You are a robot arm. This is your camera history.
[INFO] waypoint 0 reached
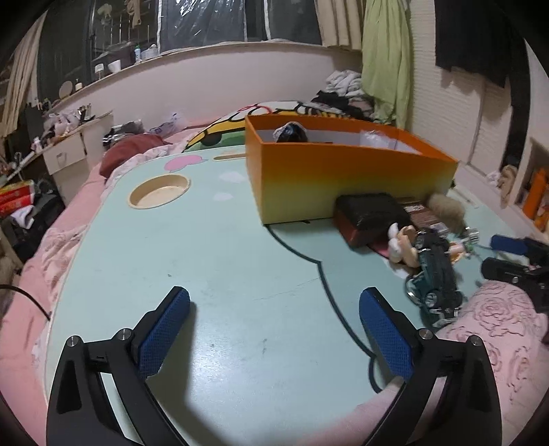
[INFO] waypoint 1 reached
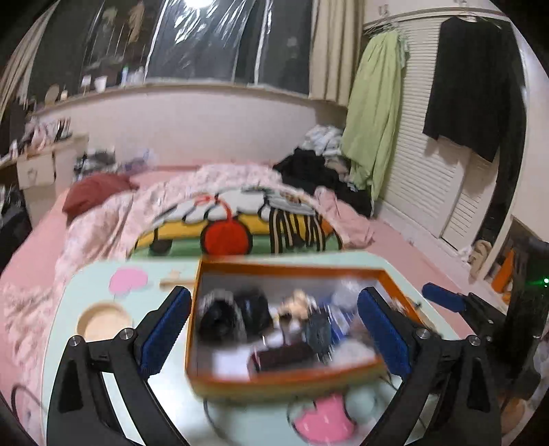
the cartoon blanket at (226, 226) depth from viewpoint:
12.7 inches
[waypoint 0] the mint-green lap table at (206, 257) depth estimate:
5.7 inches
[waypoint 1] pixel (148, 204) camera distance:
26.7 inches
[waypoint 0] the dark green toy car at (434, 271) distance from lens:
4.0 inches
